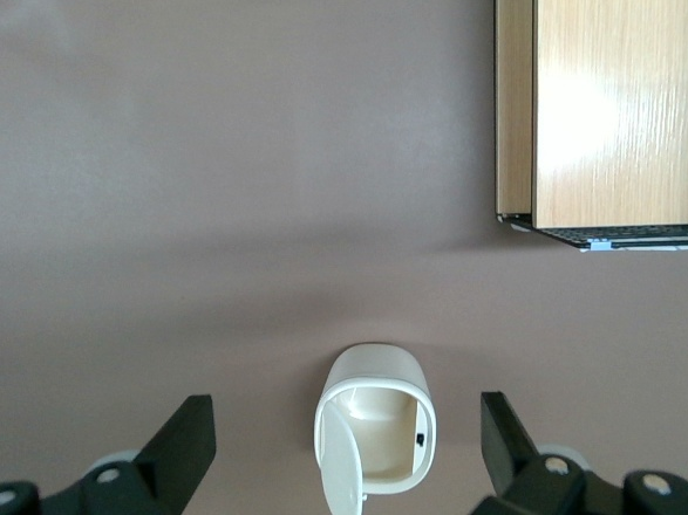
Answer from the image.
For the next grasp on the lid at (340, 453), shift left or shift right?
Left.
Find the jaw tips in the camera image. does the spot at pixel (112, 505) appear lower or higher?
Lower.
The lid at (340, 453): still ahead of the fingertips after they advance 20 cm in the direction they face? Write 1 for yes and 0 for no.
1
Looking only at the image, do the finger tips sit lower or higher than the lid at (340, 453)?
Higher.
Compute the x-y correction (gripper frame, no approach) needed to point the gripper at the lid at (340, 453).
3.4 cm left; 22.0 cm down.
